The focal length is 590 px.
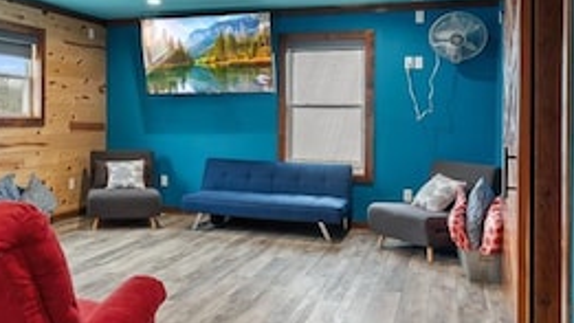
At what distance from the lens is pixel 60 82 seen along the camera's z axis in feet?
20.8

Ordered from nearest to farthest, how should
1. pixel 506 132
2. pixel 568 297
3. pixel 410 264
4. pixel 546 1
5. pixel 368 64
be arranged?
pixel 568 297 → pixel 546 1 → pixel 506 132 → pixel 410 264 → pixel 368 64

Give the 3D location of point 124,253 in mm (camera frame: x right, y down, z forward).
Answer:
(-1450, 803, 5164)

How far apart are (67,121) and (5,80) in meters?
1.05

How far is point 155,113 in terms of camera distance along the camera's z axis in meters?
7.18

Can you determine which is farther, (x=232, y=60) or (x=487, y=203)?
(x=232, y=60)

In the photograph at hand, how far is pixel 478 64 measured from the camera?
20.7 ft

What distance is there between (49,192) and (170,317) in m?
2.77

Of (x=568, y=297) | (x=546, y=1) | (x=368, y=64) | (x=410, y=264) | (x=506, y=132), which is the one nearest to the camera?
(x=568, y=297)

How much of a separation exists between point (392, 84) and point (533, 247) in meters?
3.38

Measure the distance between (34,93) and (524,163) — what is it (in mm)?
4711

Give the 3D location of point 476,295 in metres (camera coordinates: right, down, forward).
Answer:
(1.27, 0.90, 4.46)

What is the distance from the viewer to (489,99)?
6336mm

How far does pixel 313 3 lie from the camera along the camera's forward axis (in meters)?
6.35

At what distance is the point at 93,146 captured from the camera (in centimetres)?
710

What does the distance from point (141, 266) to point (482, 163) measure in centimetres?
357

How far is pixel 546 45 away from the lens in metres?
3.31

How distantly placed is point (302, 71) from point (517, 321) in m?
3.89

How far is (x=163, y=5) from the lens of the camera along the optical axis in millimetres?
6322

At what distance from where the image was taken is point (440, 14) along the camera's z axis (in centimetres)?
635

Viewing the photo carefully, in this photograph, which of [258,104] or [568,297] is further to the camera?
[258,104]

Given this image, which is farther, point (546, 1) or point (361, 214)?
point (361, 214)

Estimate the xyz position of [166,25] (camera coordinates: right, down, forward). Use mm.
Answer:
(-1438, -1613, 6749)
